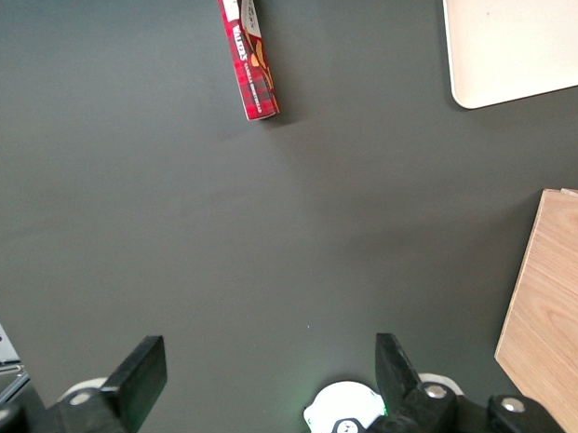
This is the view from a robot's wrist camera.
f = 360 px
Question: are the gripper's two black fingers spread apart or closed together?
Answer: spread apart

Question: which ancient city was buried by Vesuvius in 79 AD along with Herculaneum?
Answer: Pompeii

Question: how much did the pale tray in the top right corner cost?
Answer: Can't tell the price of the tray from a photo.

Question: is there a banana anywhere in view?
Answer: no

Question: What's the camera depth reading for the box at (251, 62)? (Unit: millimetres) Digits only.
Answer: 498

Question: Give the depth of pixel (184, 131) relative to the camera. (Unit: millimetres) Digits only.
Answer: 635

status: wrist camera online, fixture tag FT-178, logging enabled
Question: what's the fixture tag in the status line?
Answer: FT-178

